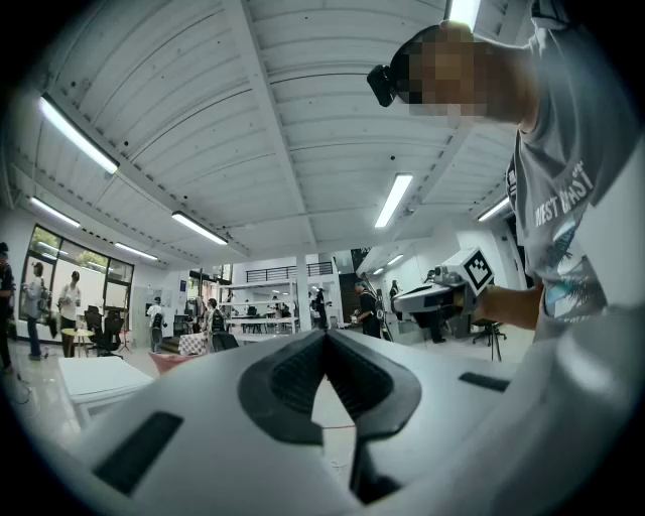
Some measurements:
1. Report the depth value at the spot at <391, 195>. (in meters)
It's about 1.596 meters away.
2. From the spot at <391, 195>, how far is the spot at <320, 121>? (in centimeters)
I get 107.7 centimeters.
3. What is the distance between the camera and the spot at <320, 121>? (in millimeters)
Estimated at 1077 millimeters.
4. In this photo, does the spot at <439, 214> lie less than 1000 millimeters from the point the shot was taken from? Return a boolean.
false
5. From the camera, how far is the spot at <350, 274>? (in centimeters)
Roughly 531.3 centimeters.
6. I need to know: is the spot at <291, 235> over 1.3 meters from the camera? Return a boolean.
true
